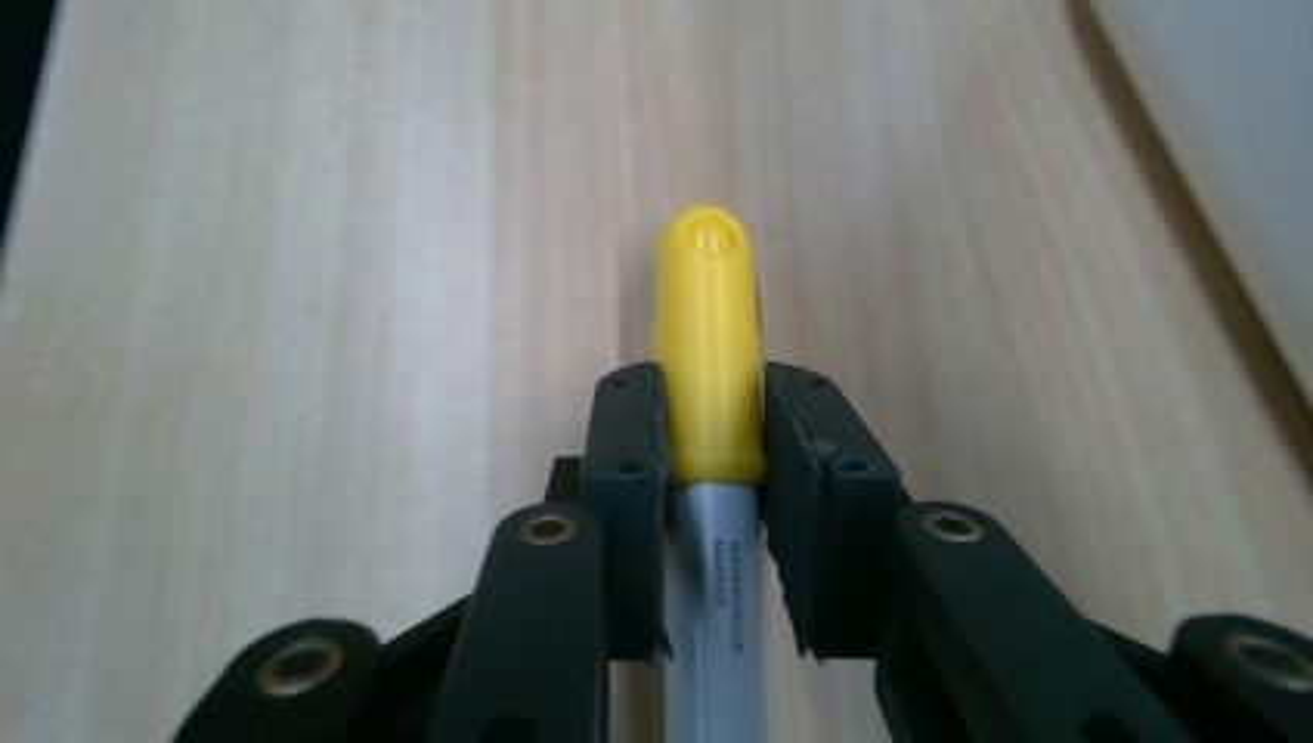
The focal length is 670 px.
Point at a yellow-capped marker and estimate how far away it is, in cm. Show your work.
Position in the image: (707, 332)
Edge pixels: (704, 205), (710, 481)
Apparent size = sqrt((710 - 704)^2 + (481 - 205)^2) = 276 px
Real size: about 4.1 cm
Distance = focal length * real size / apparent size = 670 * 4.1 / 276 = 10.0 cm
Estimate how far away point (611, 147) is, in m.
0.130
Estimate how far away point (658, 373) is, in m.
0.094
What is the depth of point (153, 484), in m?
0.106
